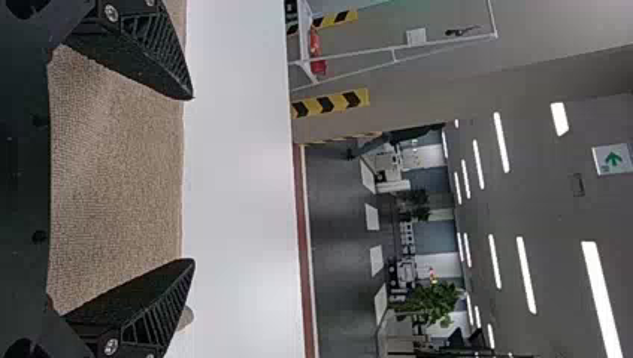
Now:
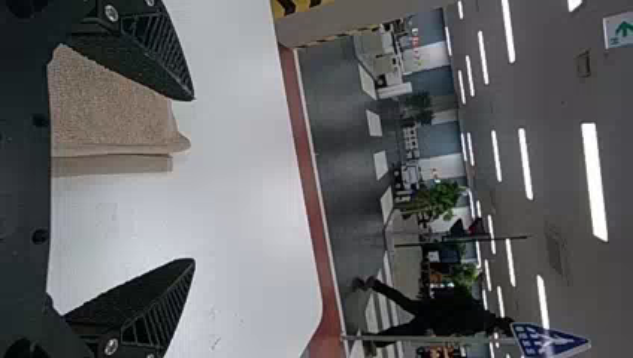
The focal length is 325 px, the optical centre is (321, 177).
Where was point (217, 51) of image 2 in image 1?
[235, 197]
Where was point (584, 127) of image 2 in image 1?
[584, 245]
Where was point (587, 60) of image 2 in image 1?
[580, 181]
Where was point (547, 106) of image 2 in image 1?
[544, 218]
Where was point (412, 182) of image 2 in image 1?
[408, 281]
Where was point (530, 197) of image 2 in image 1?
[533, 311]
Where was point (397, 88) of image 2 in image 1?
[396, 184]
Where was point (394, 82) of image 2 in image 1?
[394, 179]
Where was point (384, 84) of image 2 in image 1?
[383, 179]
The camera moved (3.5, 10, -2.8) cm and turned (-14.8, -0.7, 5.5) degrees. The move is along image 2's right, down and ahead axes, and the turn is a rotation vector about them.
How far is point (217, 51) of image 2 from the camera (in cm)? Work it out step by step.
In image 1: (235, 197)
Lens distortion: small
Without the rotation = (235, 197) rotated by (14.8, 0.7, -5.5) degrees = (236, 121)
Parallax in y = 121 - 51 = 70 px
Pixels from centre = 121 - 177 = -56 px
Depth = (focal length × move down - pixels from centre × move ahead) / parallax = (325 × 10 - (-56) × (-2.8)) / 70 = (3250 - 156.8) / 70 = 3093.2 / 70 = 44.2 cm
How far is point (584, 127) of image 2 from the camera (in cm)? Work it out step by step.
In image 1: (584, 245)
Lens distortion: small
Without the rotation = (584, 245) rotated by (14.8, 0.7, -5.5) degrees = (589, 135)
Parallax in y = 135 - 127 = 8 px, too small to triangulate
Depth ≈ 339.3 cm
